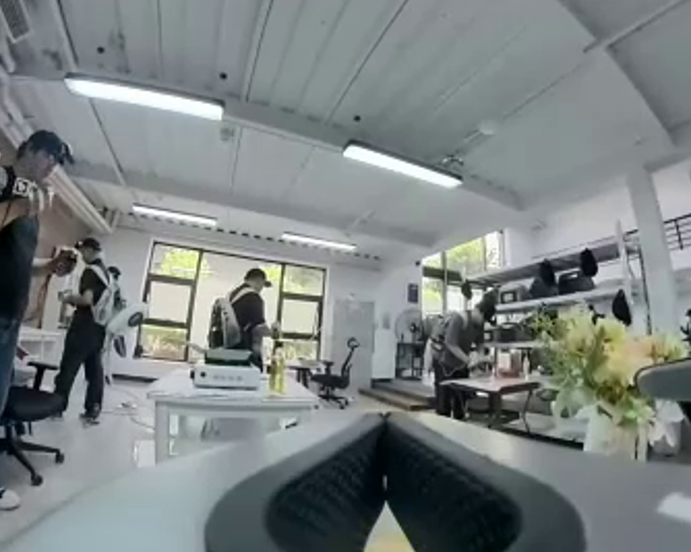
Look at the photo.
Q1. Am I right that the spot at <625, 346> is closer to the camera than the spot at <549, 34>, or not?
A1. yes

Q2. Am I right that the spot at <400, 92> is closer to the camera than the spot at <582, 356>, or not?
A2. no

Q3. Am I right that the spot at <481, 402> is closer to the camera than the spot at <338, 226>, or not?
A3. yes

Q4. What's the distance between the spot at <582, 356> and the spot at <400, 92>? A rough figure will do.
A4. about 8 ft

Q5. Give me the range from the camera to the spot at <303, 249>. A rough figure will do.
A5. about 19 ft

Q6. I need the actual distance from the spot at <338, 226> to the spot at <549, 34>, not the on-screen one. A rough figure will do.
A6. about 13 ft

